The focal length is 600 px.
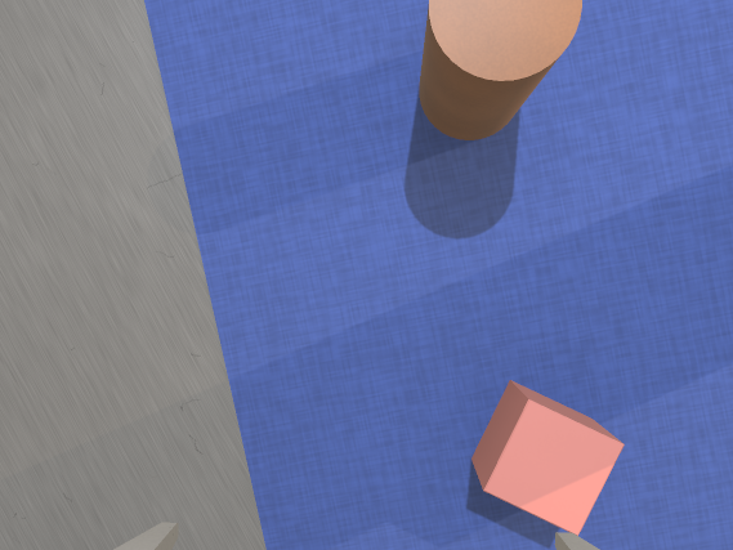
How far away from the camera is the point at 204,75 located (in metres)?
0.240

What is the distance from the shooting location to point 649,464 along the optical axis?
9.21 inches

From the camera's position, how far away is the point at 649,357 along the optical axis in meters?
0.233

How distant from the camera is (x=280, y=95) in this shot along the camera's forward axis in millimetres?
239

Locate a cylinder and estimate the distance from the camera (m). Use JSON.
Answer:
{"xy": [491, 48], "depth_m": 0.160}

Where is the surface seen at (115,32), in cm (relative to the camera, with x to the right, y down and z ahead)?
(-10.1, -9.7, 24.3)

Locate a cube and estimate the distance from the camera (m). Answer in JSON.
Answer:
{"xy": [545, 457], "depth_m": 0.201}

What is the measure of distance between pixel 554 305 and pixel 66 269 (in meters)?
0.197

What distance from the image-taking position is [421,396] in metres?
0.238

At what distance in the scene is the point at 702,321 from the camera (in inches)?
9.13

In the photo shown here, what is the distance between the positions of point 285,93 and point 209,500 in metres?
0.167

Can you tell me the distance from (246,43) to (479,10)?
113mm

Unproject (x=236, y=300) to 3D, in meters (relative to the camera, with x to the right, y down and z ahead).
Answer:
(-0.052, 0.010, 0.241)

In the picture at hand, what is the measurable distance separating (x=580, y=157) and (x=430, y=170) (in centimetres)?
5.7

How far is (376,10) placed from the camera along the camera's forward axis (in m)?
0.236

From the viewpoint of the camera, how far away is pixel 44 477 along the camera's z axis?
0.248 meters
